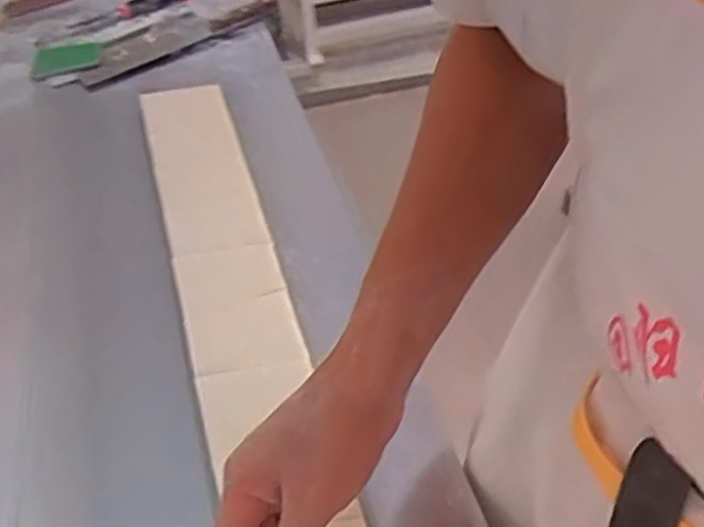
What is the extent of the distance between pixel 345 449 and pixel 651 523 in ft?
0.535

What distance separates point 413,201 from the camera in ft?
1.458

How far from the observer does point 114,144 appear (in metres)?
0.978

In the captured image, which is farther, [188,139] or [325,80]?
[325,80]

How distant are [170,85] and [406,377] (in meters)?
0.775

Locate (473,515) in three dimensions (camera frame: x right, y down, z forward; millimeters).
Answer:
(136, 282, 848)

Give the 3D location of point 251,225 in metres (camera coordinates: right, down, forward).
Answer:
(-0.110, -0.042, 0.819)

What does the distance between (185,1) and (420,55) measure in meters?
1.703

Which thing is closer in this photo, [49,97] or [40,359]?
[40,359]

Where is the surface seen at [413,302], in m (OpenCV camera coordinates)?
(0.034, 0.022, 0.419)

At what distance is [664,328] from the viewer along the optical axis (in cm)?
33.9

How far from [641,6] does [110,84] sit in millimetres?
998

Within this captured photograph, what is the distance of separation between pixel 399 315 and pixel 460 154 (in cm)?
10.4

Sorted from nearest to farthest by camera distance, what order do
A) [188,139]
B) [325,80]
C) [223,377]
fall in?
1. [223,377]
2. [188,139]
3. [325,80]

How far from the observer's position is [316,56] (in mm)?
2574

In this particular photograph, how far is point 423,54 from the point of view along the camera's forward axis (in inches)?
111.33

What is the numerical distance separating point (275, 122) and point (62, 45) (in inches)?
16.26

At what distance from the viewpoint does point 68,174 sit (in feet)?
2.994

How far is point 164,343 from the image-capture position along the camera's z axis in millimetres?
833

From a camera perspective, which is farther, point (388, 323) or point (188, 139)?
point (188, 139)

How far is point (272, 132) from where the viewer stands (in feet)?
3.284

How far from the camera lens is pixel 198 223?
2.692 feet

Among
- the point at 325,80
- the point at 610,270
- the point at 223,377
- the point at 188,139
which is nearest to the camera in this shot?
the point at 610,270
